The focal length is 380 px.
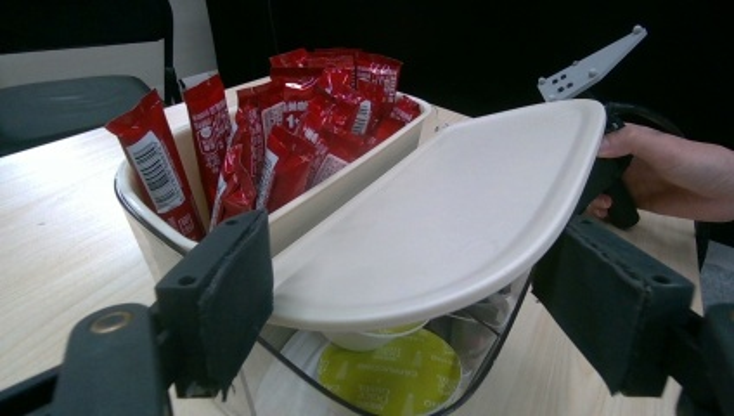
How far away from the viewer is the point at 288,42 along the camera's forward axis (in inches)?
47.53

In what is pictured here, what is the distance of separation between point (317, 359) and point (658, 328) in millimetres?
128

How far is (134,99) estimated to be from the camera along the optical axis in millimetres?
1031

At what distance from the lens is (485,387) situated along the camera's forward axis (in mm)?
231

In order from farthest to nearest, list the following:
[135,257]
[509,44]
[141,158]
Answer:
1. [509,44]
2. [135,257]
3. [141,158]

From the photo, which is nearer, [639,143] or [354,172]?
[354,172]

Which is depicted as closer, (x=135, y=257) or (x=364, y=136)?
(x=364, y=136)

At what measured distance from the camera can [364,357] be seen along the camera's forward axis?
14.4 cm

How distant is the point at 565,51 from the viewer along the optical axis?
2.528 feet

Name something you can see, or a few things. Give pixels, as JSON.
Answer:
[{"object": "lid", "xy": [442, 227]}]

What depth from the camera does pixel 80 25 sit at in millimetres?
781

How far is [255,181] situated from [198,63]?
1.816 metres

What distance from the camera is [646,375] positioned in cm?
6.7

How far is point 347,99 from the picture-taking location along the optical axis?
19.0cm

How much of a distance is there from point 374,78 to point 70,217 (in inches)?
11.22

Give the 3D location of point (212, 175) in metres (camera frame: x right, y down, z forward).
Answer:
(-0.068, -0.014, 0.164)

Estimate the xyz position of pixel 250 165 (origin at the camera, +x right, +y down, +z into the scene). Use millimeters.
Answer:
(-45, -17, 146)

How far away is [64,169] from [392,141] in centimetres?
36.2
